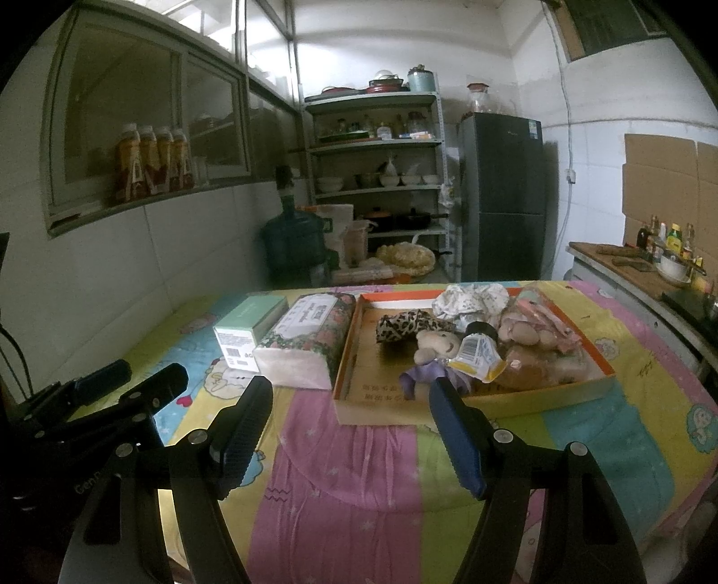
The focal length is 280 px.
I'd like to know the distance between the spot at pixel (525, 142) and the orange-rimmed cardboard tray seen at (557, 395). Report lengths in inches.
78.2 inches
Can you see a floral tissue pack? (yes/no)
yes
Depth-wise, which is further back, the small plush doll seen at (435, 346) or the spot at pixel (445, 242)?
the spot at pixel (445, 242)
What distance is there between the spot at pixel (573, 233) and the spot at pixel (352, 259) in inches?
64.9 inches
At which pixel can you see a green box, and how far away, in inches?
(249, 325), 12.0 inches
